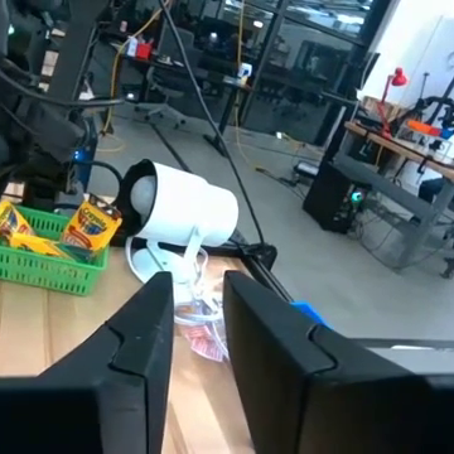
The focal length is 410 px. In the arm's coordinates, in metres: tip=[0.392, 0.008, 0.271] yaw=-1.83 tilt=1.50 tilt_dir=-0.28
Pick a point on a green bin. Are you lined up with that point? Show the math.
Green bin: at (51, 267)
Spot straight below the gripper: below the image
Error right in the image ≈ -0.106 m
Error up in the image ≈ 0.352 m
Image right, in the arm's axes = (cos(yaw), sin(yaw)) = (cos(-1.83), sin(-1.83)) = (-0.256, -0.967)
Image up, in the arm's axes = (-sin(yaw), cos(yaw)) = (0.967, -0.256)
Move = error right · image right + error up · image up = -0.106 · (-0.256, -0.967) + 0.352 · (0.967, -0.256) = (0.368, 0.012) m
Goal = tip + move = (0.392, 0.008) + (0.368, 0.012) = (0.760, 0.020) m
Length of the move = √(0.368² + 0.012²) = 0.368 m
Lined up (within 0.02 m)? 0.368 ≥ 0.02, so no
